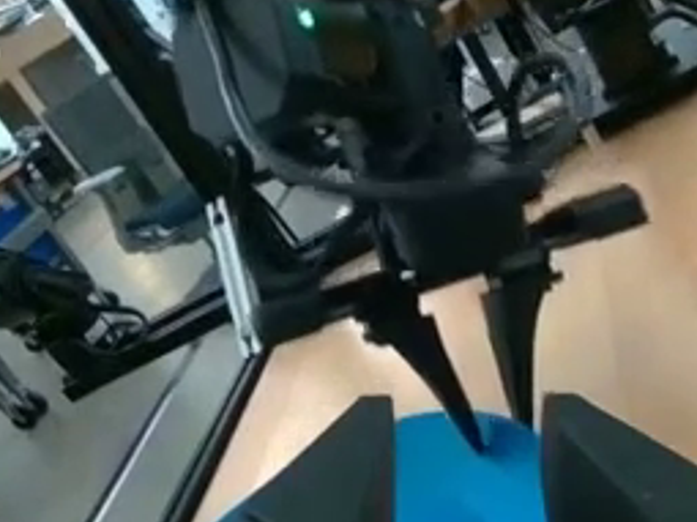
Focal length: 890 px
Q: From the camera's point of view, which is nearer: the surface at (359, 468) or the surface at (610, 159)?
A. the surface at (610, 159) B. the surface at (359, 468)
A: B
Q: the camera and the surface at (99, 463) more than 5800 millimetres apart?
A. No B. Yes
A: A
Q: distance from camera to the surface at (668, 520)?
A. 220 millimetres B. 70 millimetres C. 124 millimetres D. 40 millimetres
A: B
Q: depth check: the surface at (94, 515) beyond the surface at (348, 148)?
A. No B. Yes
A: B
Q: Estimate how far from the lens the surface at (679, 206) is.
A. 522 millimetres B. 246 millimetres
A: A
